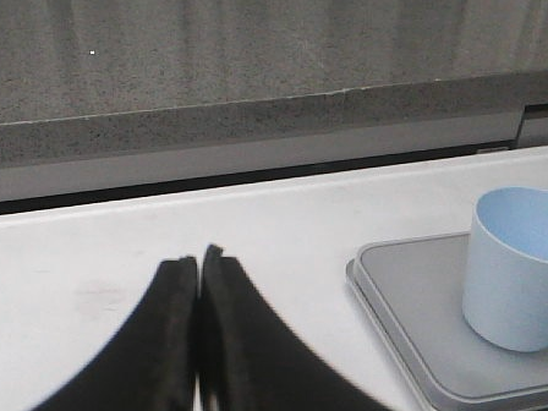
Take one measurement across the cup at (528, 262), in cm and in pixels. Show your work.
Real size ≈ 10.1 cm
Opposite edges: (517, 351), (538, 189)
Apparent size = √((538 − 517)² + (351 − 189)²) = 163 px
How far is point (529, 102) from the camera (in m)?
0.632
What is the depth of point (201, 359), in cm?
10.7
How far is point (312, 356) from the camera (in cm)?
8.1
